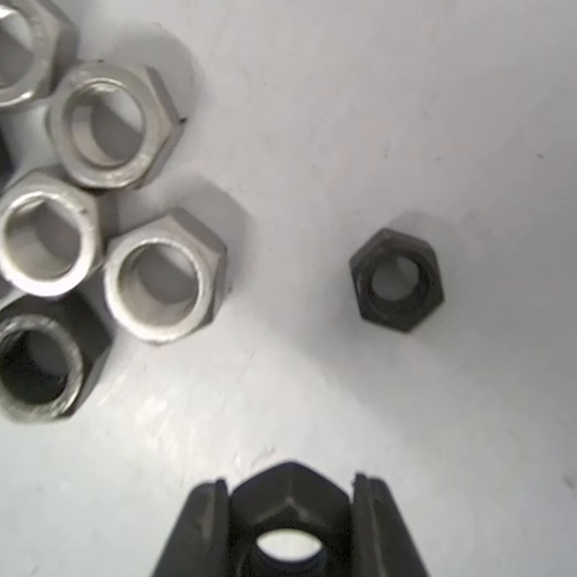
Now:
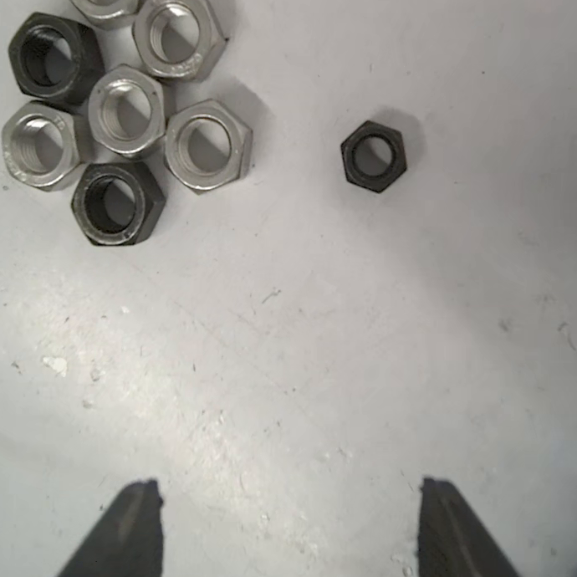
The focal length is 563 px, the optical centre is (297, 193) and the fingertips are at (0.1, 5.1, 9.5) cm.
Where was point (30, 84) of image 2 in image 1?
out of view
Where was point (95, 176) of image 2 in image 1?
[8, 328]
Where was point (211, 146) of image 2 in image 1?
[170, 270]
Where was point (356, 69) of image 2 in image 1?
[366, 156]
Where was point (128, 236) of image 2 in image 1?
[61, 408]
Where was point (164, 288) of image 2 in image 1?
[117, 452]
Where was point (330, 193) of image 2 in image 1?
[337, 322]
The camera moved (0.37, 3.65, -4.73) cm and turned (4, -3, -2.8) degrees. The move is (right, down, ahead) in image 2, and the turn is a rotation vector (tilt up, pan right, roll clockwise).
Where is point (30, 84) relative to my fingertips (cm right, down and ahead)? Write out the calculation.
Same point in image 1: out of view, so can't triangulate
Depth ~ 16.8 cm
Right of the camera ~ -8.0 cm
Down from the camera ~ -3.0 cm
From the fingertips = (right, down, depth) - fingertips = (-8.0, -3.0, 16.8) - (0.1, 5.1, 9.5) = (-8.1, -8.1, 7.3) cm
Between the fingers? no
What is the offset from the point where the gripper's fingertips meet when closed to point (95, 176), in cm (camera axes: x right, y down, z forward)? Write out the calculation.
Same point in image 1: (8, 328)
Lens distortion: small
Without the rotation = (8, 328) rotated by (-4, 3, 2.8) degrees = (32, 353)
Disparity in y = 353 - 176 = 177 px
Pixels from centre = 353 - 193 = 160 px
Depth = (focal length * move down - pixels from centre * move ahead) / disparity = (563 * 3.65 - 160 * (-4.73)) / 177 = (2054.95 - (-756.8)) / 177 = 2811.75 / 177 = 15.9 cm
Right of the camera = (x - centre x) * depth / focal length = (95 - 297) * 15.9 / 563 = -5.7 cm
Down from the camera = (y - centre y) * depth / focal length = (176 - 193) * 15.9 / 563 = -0.5 cm
From the fingertips = (right, down, depth) - fingertips = (-5.7, -0.5, 15.9) - (0.1, 5.1, 9.5) = (-5.8, -5.6, 6.4) cm
Between the fingers? no
